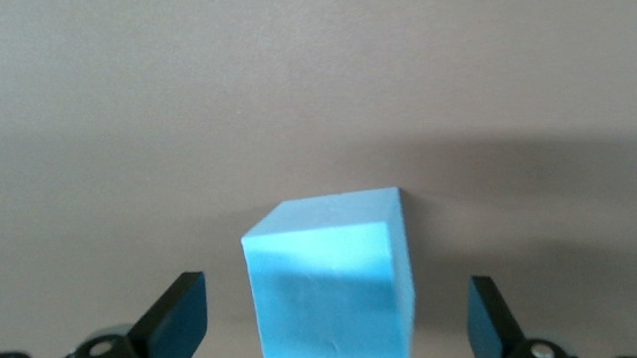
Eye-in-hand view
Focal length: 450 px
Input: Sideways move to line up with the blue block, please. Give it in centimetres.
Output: left by 0.4
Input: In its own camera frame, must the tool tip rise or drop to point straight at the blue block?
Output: up
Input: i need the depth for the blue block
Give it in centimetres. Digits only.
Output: 15.6
